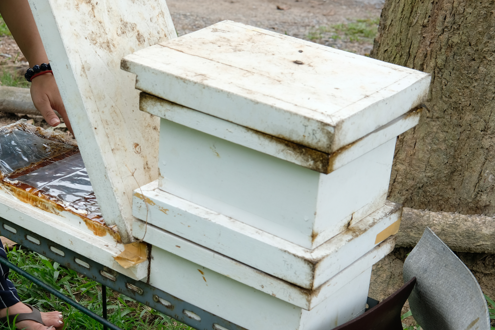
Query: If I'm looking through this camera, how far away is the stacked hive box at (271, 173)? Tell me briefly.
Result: 4.7 ft, roughly.
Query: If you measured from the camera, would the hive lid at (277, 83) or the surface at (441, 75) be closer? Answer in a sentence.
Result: Pretty sure it's the hive lid at (277, 83).
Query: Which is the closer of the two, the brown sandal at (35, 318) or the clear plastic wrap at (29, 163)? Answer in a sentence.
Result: The clear plastic wrap is closer to the camera.
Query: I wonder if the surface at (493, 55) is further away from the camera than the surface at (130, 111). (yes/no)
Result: Yes.
